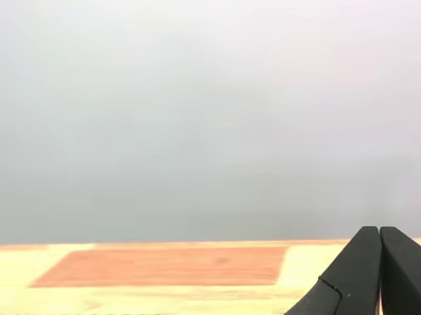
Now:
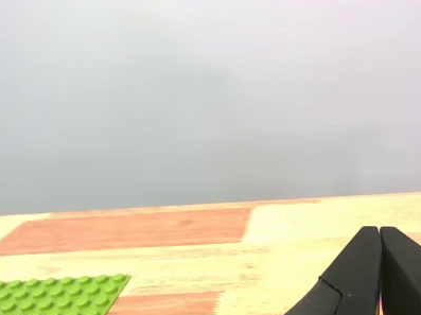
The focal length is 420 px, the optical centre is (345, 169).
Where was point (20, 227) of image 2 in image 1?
[67, 257]
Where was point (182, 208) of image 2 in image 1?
[219, 245]
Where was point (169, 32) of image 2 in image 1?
[211, 63]
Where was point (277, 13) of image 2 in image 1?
[315, 45]
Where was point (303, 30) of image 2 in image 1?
[340, 62]
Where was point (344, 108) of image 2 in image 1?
[378, 139]
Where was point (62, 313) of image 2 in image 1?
out of view
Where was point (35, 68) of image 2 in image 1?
[87, 95]
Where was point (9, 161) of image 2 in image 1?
[59, 181]
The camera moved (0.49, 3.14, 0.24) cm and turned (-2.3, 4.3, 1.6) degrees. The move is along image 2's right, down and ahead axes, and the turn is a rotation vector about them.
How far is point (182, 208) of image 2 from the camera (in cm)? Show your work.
In image 1: (219, 245)
Lens distortion: small
Without the rotation = (219, 245) rotated by (2.3, -4.3, -1.6) degrees = (187, 233)
Shift in y = 233 − 208 = 25 px
Pixels from centre = 233 − 169 = 64 px
Depth = (focal length × move down − pixels from centre × move ahead) / shift = (420 × 3.14 − 64 × 0.24) / 25 = (1318.8 − 15.36) / 25 = 1303.44 / 25 = 52.1 cm
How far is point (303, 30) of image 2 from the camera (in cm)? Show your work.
In image 1: (340, 62)
Lens distortion: small
Without the rotation = (340, 62) rotated by (2.3, -4.3, -1.6) degrees = (305, 44)
Shift in y = 44 − 30 = 14 px
Pixels from centre = 44 − 169 = -125 px
Depth = (focal length × move down − pixels from centre × move ahead) / shift = (420 × 3.14 − (-125) × 0.24) / 14 = (1318.8 − (-30)) / 14 = 1348.8 / 14 = 96.3 cm
